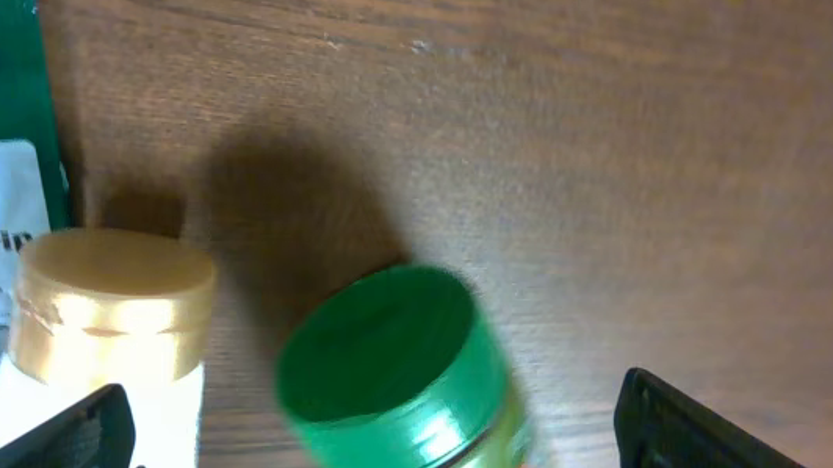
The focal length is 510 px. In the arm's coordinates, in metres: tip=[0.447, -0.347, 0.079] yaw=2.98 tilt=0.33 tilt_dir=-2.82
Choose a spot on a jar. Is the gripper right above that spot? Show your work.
Jar: pixel (401, 401)
Going straight down, the gripper lands at: (287, 259)
Offset right in the picture ≈ 0.017 m
Offset up in the picture ≈ -0.016 m
Picture right, in the arm's axes = (cos(yaw), sin(yaw)) = (cos(2.98), sin(2.98)) = (-0.987, 0.161)
Picture up, in the arm's axes = (-sin(yaw), cos(yaw)) = (-0.161, -0.987)
Move = offset right * picture right + offset up * picture up = 0.017 * (-0.987, 0.161) + (-0.016) * (-0.161, -0.987) = (-0.014, 0.019) m
Target = tip + move = (0.447, -0.347) + (-0.014, 0.019) = (0.433, -0.328) m
Distance to move = sqrt((-0.014)^2 + 0.019^2) = 0.024 m
Lined up (within 0.02 m)? 0.024 >= 0.02, so no
